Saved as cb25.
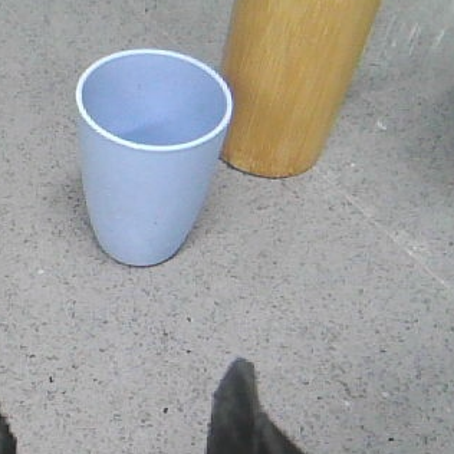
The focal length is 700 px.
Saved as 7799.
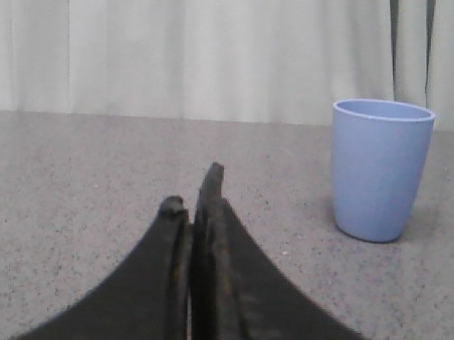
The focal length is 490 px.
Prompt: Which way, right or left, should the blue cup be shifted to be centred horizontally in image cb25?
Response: right

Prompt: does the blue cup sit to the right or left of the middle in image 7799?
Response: right

